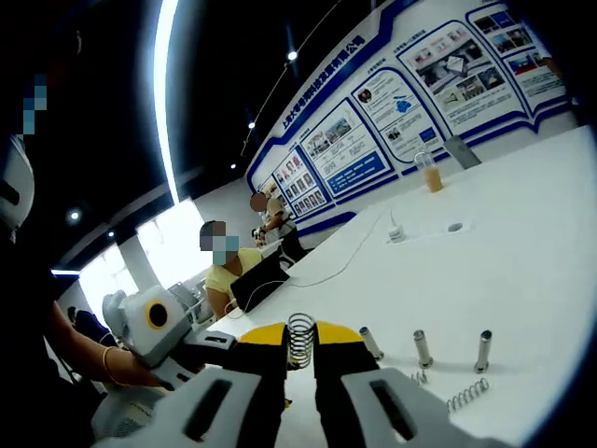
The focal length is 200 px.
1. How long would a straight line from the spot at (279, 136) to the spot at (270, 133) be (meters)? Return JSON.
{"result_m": 0.235}
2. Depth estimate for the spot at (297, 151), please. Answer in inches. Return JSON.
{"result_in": 121.2}
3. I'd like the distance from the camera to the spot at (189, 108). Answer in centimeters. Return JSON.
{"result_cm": 212.6}
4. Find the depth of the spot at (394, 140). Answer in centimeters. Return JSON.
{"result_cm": 186.5}
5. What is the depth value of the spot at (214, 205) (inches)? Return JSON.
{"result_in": 180.9}
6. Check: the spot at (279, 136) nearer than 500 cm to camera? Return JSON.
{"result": true}
